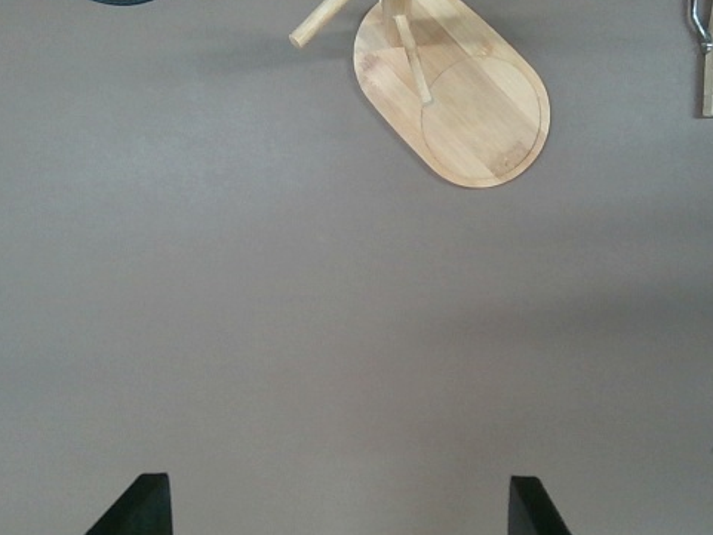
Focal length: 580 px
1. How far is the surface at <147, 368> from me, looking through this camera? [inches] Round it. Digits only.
25
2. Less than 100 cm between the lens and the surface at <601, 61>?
yes
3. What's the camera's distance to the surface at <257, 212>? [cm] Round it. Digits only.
61
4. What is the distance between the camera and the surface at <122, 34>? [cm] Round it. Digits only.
59
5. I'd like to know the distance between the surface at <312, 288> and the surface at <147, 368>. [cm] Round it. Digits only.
21
